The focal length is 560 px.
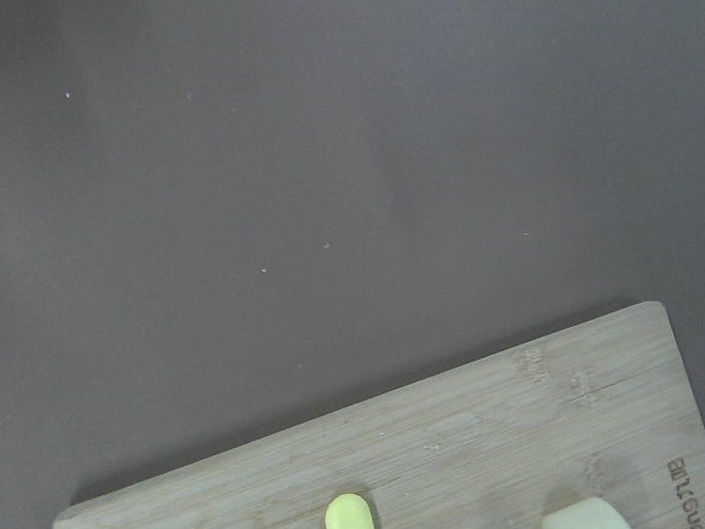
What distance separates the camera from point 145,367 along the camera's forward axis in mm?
285

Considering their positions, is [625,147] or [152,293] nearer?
[152,293]

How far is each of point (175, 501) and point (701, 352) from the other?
308 mm

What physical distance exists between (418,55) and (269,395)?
20.5cm

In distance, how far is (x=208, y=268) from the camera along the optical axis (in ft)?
0.960

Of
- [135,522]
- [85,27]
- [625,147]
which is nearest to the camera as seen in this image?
[135,522]

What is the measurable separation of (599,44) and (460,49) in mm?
89

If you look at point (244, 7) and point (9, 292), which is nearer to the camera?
point (9, 292)

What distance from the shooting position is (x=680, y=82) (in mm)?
346

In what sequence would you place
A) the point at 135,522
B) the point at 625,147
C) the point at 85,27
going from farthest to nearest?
the point at 625,147 > the point at 85,27 > the point at 135,522

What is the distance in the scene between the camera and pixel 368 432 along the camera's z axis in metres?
0.283

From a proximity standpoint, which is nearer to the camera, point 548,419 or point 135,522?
point 135,522

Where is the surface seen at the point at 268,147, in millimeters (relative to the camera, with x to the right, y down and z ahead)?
(-45, -63, 301)

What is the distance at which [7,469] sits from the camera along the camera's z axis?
0.890ft

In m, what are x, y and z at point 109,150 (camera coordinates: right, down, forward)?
(-0.123, -0.058, 0.288)

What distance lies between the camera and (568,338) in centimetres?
30.2

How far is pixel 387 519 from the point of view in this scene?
0.919 ft

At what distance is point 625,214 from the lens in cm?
33.4

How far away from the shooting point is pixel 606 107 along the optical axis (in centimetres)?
33.6

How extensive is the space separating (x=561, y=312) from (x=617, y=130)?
11.7cm

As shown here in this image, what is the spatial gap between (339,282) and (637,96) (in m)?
0.217

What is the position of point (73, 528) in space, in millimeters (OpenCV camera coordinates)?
(-128, 122, 261)

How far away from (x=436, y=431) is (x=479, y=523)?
52 millimetres
